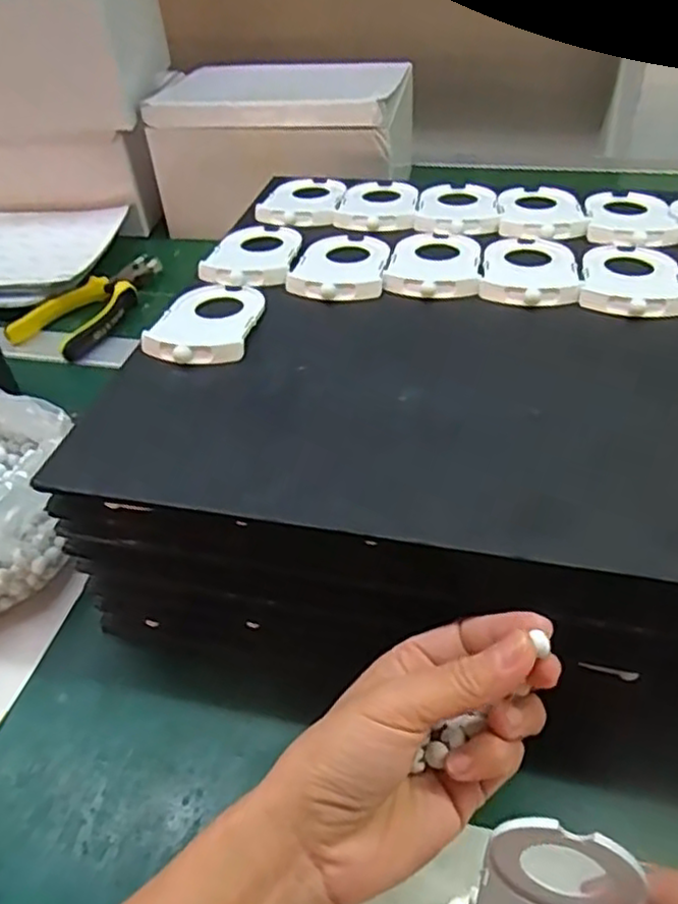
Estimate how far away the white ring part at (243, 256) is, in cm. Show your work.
Opposite edges: (199, 262), (291, 265)
Physical size parallel to the image plane ≈ 6.1 cm
Size in the image = sqrt((291 - 199)^2 + (265 - 262)^2) = 92 px
Focal length ≈ 710 px
Distance from the camera = focal length * physical size / size in the image = 710 * 6.1 / 92 = 47.1 cm
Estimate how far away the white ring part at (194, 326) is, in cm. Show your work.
Opposite edges: (142, 332), (247, 338)
Physical size parallel to the image plane ≈ 6.1 cm
Size in the image = sqrt((247 - 142)^2 + (338 - 332)^2) = 105 px
Distance from the camera = focal length * physical size / size in the image = 710 * 6.1 / 105 = 41.2 cm
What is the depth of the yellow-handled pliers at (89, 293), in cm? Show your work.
Opposite edges: (15, 346), (157, 257)
Physical size parallel to the image plane ≈ 15.5 cm
Size in the image = sqrt((157 - 15)^2 + (346 - 257)^2) = 168 px
Distance from the camera = focal length * physical size / size in the image = 710 * 15.5 / 168 = 65.5 cm
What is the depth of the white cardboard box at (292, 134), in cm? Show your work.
Opposite edges: (151, 164), (412, 101)
Physical size parallel to the image plane ≈ 28.7 cm
Size in the image = sqrt((412 - 151)^2 + (164 - 101)^2) = 268 px
Distance from the camera = focal length * physical size / size in the image = 710 * 28.7 / 268 = 76.0 cm
